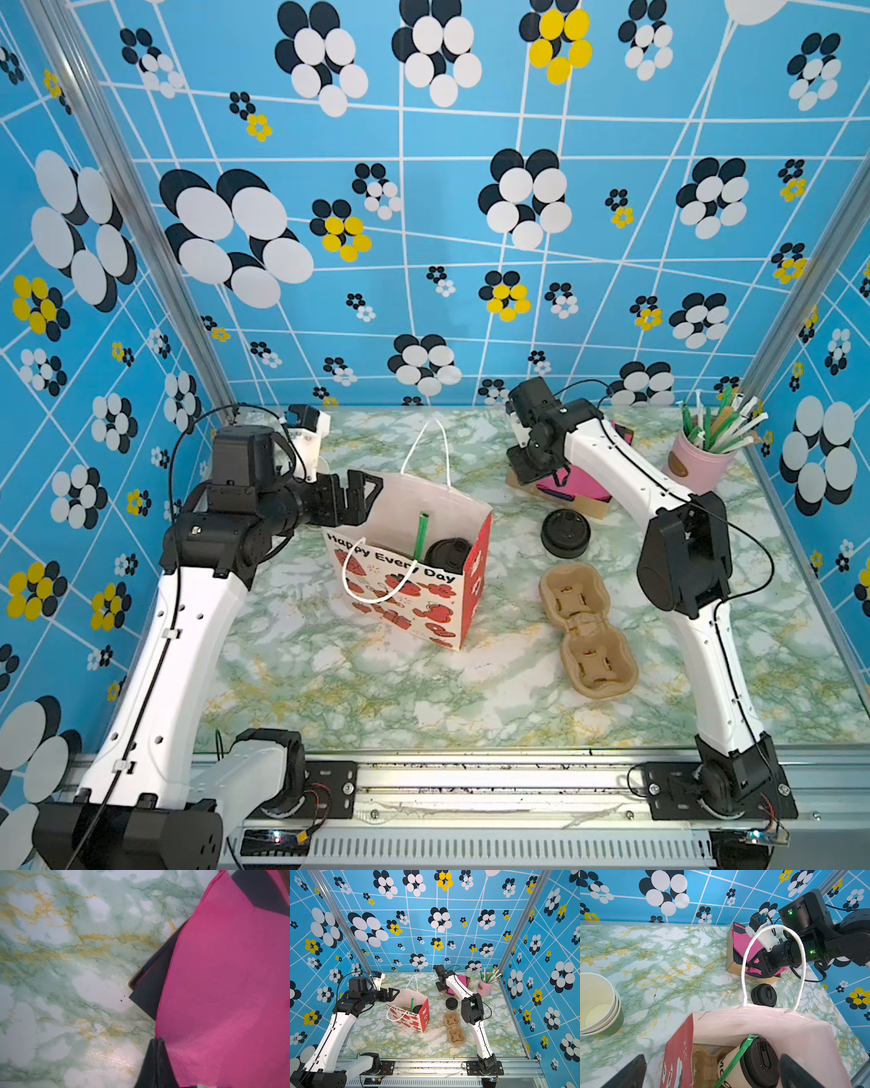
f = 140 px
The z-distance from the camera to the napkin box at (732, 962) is 47.5 cm.
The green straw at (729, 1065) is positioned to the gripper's right.
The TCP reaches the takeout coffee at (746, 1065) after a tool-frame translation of 6.2 cm right, 13.9 cm down and 8.8 cm forward.
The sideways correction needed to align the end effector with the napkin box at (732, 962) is 7.6 cm right.
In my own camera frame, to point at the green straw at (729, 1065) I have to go down.
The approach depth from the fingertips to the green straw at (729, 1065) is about 9.4 cm.
